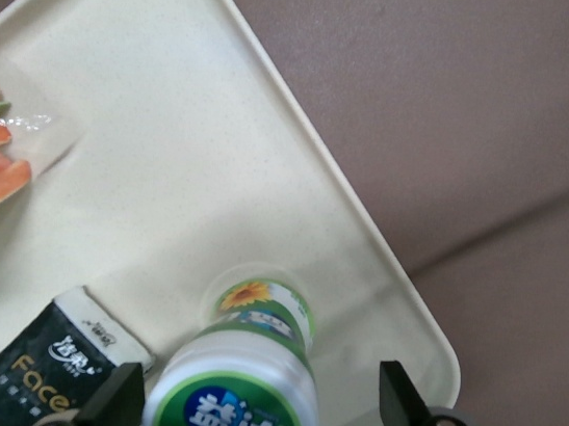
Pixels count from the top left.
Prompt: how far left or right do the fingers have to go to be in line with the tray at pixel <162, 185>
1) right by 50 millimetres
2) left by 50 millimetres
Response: 2

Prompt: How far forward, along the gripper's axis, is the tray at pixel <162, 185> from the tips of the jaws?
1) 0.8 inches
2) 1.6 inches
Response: 2

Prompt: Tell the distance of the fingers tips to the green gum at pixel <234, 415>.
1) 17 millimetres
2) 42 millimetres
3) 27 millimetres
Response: 2

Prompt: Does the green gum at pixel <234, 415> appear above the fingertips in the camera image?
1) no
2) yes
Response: 1

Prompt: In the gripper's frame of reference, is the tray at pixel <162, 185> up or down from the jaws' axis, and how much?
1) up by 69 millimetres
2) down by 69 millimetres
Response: 1

